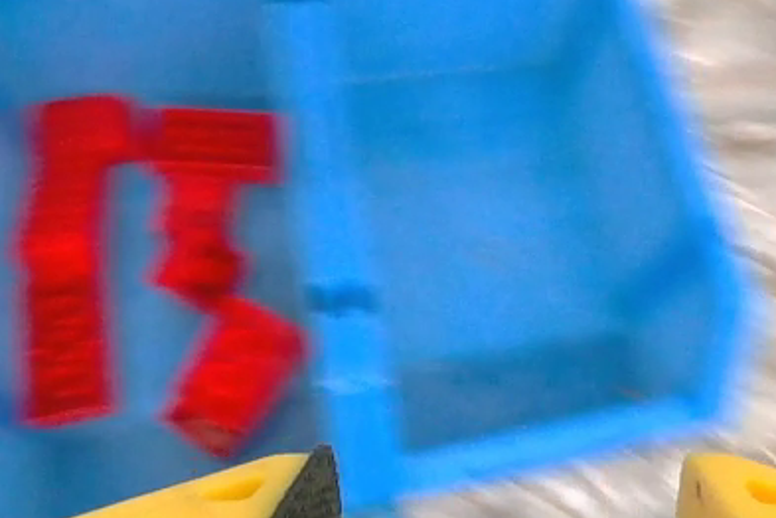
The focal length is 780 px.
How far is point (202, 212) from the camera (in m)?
0.375
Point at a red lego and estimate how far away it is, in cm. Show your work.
Position in the image: (251, 352)
Endpoints: (204, 447), (271, 313)
Span in pixels = √((271 - 204)² + (447 - 313)²) = 150 px
True span ≈ 6.3 cm
Depth = focal length × true span / span in pixels = 780 × 6.3 / 150 = 32.8 cm
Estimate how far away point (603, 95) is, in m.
0.390
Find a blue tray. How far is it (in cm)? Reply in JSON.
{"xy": [492, 238], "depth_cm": 40.8}
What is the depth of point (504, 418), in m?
0.372
